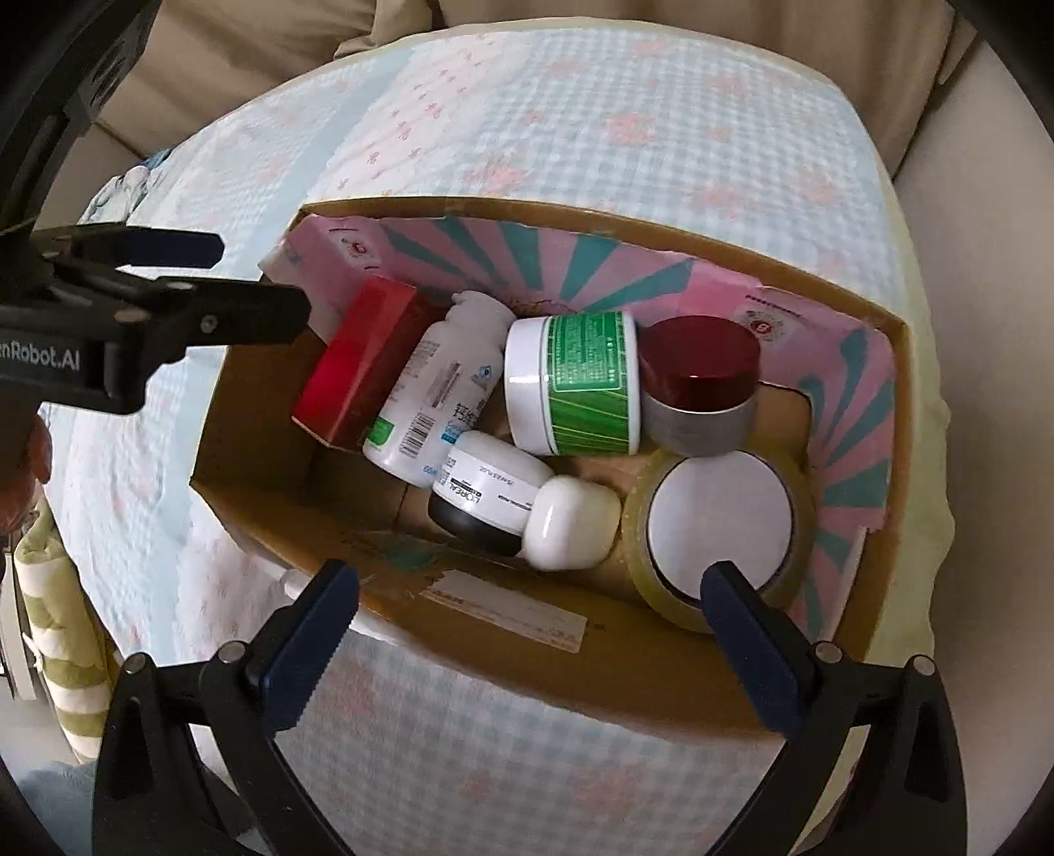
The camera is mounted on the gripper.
<question>To pick up the white-lidded jar at (572, 376), how wide is it across?</question>
<answer>5.5 cm</answer>
<question>To pick up the white pill bottle, how wide is it across?</question>
<answer>4.5 cm</answer>
<question>Give me the longest visible dimension of the white pill bottle.</question>
<answer>10.5 cm</answer>
<question>Estimate the camera's range to the cardboard box at (250, 488).</question>
<answer>19.1 cm</answer>
<question>Find which of the red box at (356, 373) and the red lid lies farther from the camera.</question>
<answer>The red box</answer>
